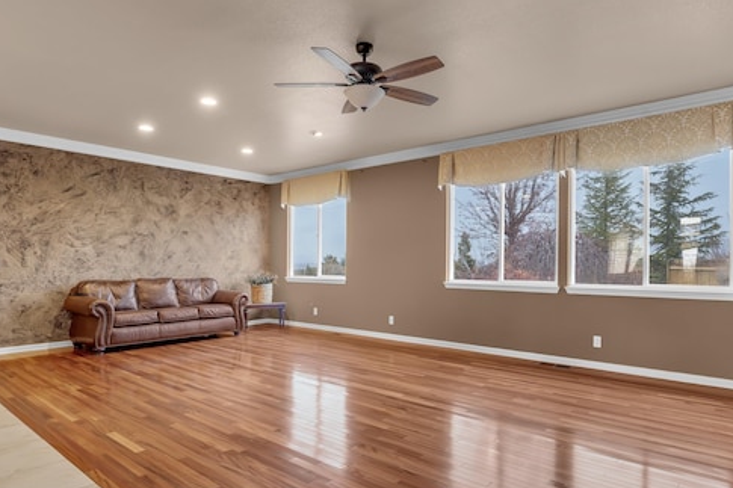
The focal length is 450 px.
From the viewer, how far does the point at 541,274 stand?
5512mm

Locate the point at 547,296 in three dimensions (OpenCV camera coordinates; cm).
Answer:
(218, 64, 536)

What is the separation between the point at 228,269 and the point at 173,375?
3806mm

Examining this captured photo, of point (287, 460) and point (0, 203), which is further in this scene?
point (0, 203)

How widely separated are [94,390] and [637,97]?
5856 mm

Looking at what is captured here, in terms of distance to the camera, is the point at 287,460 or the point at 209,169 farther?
the point at 209,169

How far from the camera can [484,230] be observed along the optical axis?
6115 millimetres

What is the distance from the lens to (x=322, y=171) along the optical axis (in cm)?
799

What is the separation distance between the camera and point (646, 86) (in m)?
4.24

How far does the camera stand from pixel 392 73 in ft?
10.8

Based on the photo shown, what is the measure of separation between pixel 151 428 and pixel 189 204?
517cm

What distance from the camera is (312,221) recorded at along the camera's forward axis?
8378 millimetres

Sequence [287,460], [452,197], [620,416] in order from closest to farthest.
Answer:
[287,460] < [620,416] < [452,197]

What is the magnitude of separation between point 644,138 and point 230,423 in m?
4.79

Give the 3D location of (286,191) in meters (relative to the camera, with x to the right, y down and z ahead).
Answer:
(-1.48, -0.96, 8.49)

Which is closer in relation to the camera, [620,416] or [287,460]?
[287,460]

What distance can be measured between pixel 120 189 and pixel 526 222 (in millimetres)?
5824

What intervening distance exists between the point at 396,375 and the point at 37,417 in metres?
3.09

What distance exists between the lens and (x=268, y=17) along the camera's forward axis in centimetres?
317

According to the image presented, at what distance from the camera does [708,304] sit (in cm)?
433

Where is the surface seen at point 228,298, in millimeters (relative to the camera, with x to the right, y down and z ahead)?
(-2220, 896, 7319)

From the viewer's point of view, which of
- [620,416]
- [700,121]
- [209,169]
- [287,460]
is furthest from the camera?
[209,169]

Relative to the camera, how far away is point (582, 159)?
5.14 m
